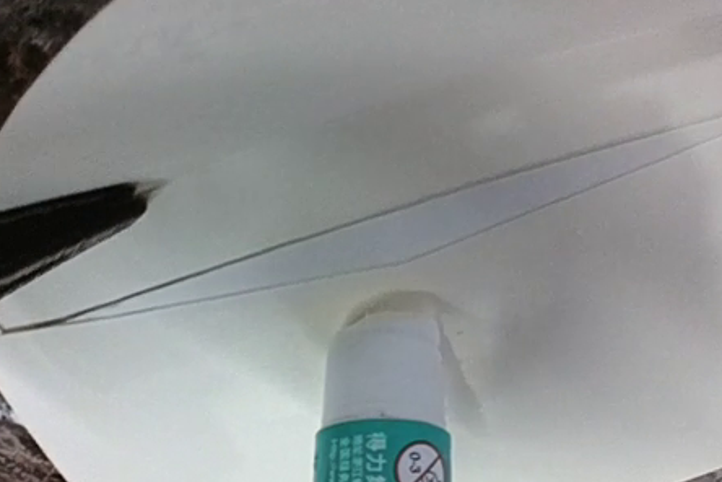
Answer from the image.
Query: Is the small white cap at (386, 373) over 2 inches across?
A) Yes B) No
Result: B
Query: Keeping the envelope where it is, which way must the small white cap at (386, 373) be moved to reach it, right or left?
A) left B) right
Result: B
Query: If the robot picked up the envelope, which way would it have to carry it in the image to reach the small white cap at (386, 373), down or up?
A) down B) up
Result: A
